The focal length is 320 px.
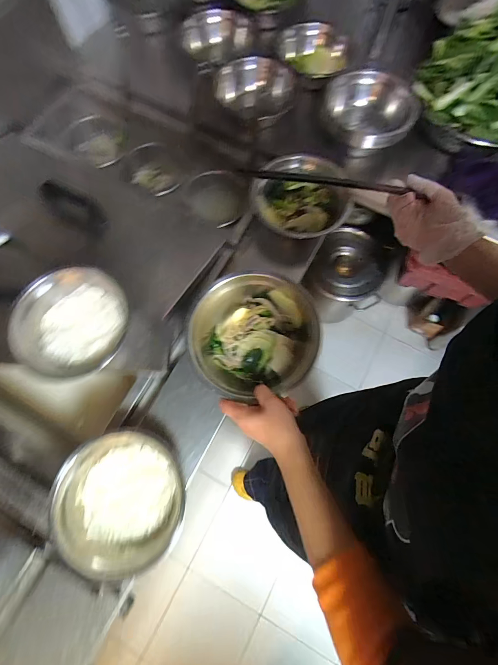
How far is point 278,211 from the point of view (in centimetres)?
62.1

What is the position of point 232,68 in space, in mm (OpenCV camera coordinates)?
(-38, -586, 702)

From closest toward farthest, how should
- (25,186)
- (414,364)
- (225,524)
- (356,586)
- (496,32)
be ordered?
(356,586)
(496,32)
(25,186)
(225,524)
(414,364)

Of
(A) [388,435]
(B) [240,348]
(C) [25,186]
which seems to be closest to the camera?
(A) [388,435]

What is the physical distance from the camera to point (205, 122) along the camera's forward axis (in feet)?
2.296

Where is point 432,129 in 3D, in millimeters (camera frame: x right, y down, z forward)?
(373, -411, 641)

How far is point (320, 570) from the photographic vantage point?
0.997ft

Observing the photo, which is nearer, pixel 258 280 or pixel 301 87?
pixel 258 280

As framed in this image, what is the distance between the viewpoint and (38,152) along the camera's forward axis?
70.9 centimetres

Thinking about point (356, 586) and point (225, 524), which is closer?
point (356, 586)

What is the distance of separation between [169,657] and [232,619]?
22.9 cm

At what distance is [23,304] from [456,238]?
0.638 meters

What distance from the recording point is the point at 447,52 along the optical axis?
63.4cm

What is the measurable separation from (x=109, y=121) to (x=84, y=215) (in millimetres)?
328

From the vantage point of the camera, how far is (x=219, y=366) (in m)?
0.491

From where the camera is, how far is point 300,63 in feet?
2.593

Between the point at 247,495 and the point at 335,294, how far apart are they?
816 mm

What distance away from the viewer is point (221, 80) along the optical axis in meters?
0.697

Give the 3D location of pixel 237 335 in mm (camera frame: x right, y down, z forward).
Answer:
(-17, 5, 472)

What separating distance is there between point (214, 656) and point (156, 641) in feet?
0.666

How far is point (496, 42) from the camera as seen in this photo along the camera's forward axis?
0.596 meters

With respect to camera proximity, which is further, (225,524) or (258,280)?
(225,524)

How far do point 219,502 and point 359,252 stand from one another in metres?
1.084
